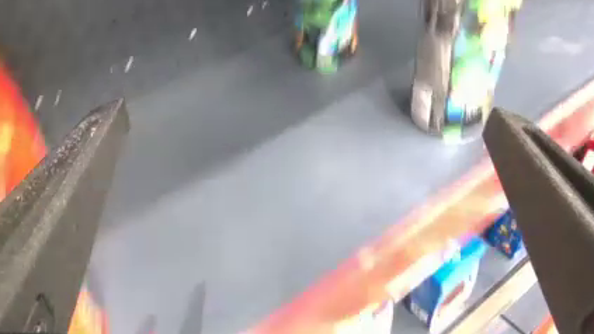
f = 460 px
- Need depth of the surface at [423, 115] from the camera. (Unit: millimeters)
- ~418 millimeters
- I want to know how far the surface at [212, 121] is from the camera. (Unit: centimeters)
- ~44.3 centimeters
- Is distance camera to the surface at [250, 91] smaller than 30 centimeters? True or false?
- false
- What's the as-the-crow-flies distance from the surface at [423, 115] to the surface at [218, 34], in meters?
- ~0.242 meters
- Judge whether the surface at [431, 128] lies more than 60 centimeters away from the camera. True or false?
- false
